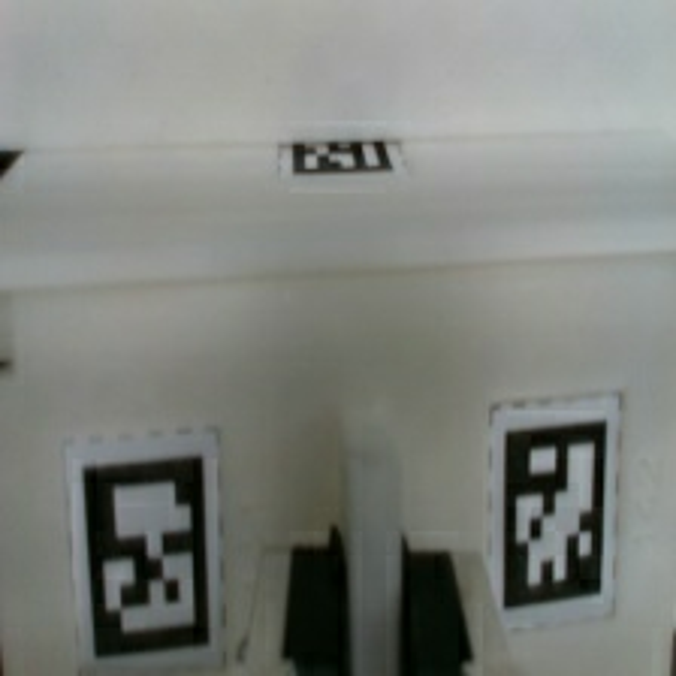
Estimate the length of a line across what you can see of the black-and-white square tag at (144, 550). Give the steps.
Real size ≈ 2.6 cm
Endpoints: (74, 553), (218, 548)
Apparent size = √((218 - 74)² + (553 - 548)²) = 144 px
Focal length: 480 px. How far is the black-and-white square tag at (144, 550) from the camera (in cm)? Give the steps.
Depth = focal length × real size / apparent size = 480 × 2.6 / 144 = 8.7 cm
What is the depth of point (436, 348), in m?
0.088
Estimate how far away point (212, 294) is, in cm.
7.9
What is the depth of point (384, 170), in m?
0.093
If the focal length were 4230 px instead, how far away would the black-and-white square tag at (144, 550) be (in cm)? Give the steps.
Depth = focal length × real size / apparent size = 4230 × 2.6 / 144 = 76.4 cm
